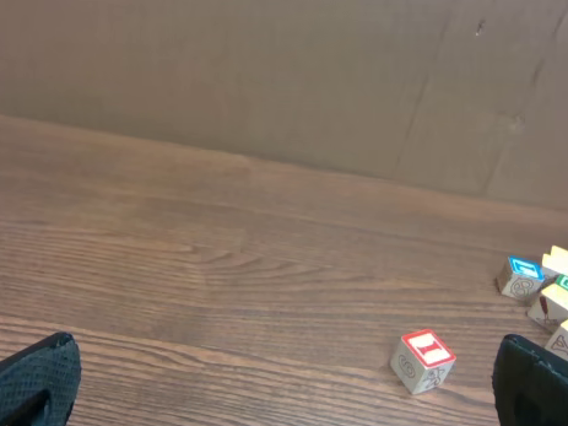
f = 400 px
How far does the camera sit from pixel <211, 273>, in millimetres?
369 millimetres from the camera.
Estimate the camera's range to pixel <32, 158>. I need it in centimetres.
49.9 centimetres or so.
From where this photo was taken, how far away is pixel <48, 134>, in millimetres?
572 millimetres.
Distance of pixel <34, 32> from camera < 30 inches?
yes
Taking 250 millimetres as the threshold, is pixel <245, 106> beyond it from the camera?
yes
